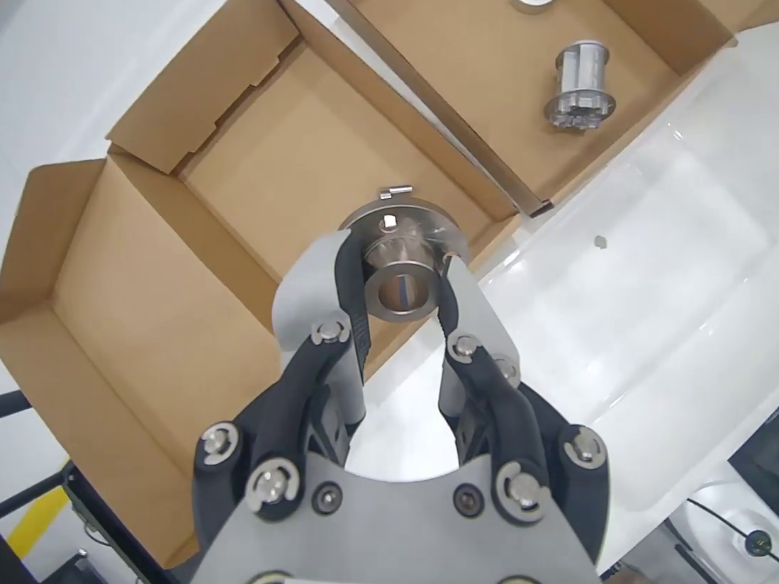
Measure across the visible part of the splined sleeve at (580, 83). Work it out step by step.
Real size ≈ 7.5 cm
Edge pixels: (580, 40), (580, 130)
Size in the image = 130 − 40 = 90 px
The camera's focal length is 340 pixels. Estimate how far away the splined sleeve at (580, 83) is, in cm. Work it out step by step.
Depth = focal length × real size ÷ size in the image = 340 × 7.5 ÷ 90 = 28.3 cm
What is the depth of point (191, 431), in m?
0.334
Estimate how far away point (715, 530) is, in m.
0.503
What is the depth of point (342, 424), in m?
0.101
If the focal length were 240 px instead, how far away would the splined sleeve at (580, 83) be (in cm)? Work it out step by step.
Depth = focal length × real size ÷ size in the image = 240 × 7.5 ÷ 90 = 20.0 cm
